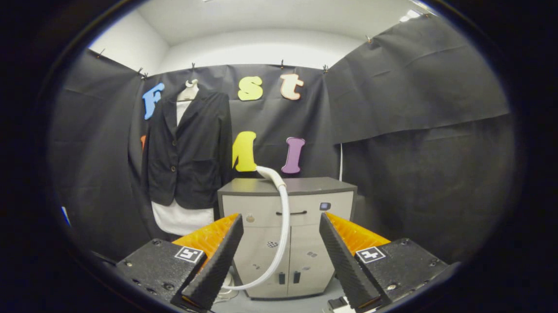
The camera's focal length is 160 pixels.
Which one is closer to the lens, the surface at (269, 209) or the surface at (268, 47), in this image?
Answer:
the surface at (269, 209)
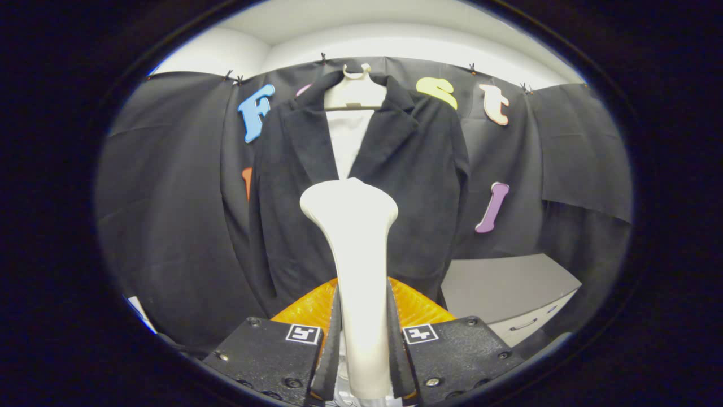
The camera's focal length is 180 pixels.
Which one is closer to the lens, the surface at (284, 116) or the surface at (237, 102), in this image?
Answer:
the surface at (284, 116)
